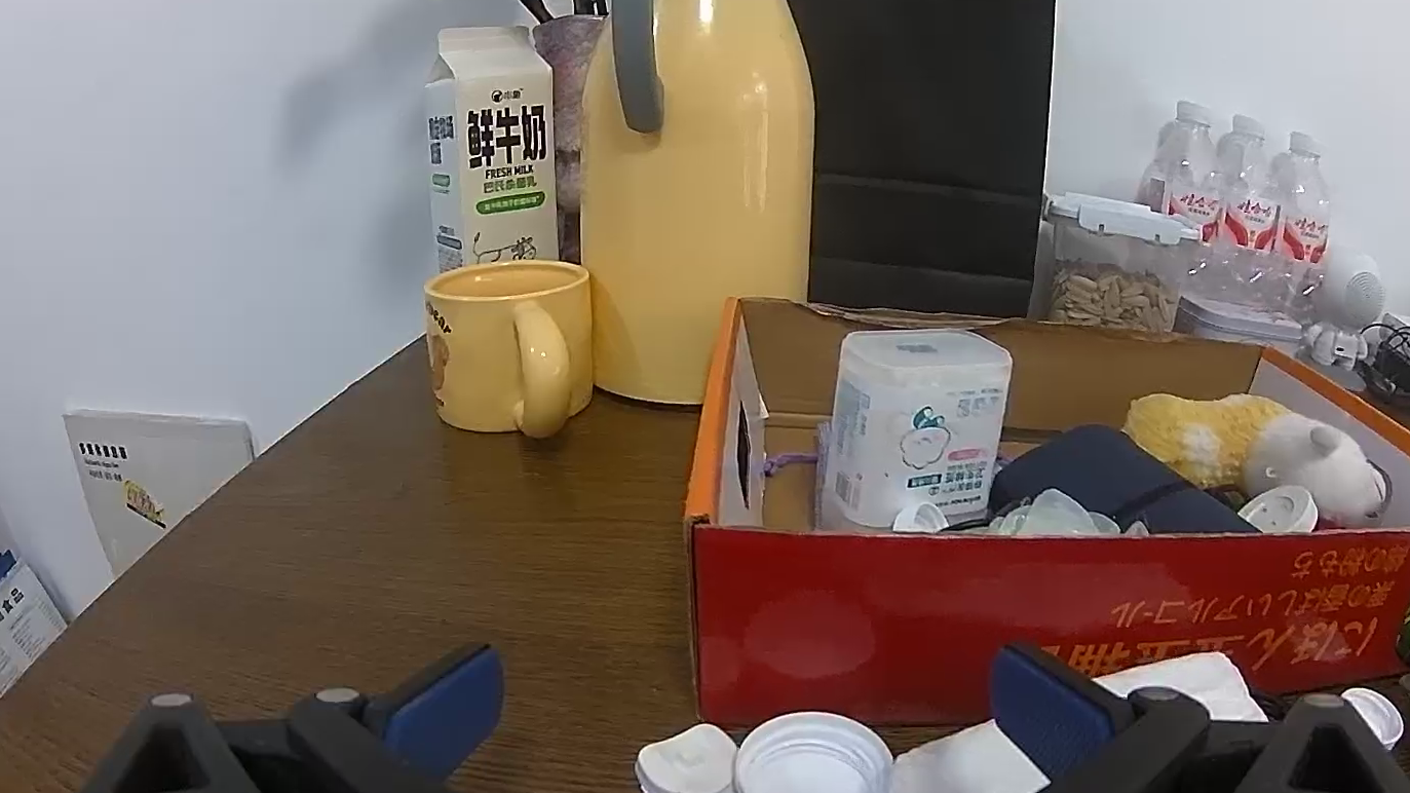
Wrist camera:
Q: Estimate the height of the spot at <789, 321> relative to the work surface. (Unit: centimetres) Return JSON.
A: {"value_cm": 5.8}
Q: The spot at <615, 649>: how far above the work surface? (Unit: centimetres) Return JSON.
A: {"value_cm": 0.0}
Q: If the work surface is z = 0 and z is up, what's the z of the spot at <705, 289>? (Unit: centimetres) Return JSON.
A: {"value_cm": 6.9}
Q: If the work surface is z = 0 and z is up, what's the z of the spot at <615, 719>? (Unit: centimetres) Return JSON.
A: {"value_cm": 0.0}
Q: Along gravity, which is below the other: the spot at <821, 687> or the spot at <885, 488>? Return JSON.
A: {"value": "spot at <821, 687>"}
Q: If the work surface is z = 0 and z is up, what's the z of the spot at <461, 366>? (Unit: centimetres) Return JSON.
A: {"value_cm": 3.8}
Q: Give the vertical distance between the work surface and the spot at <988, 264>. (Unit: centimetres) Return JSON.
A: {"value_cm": 6.7}
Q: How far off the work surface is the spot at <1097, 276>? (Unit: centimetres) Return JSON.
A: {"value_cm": 6.9}
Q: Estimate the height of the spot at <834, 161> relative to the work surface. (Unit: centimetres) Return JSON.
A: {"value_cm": 13.2}
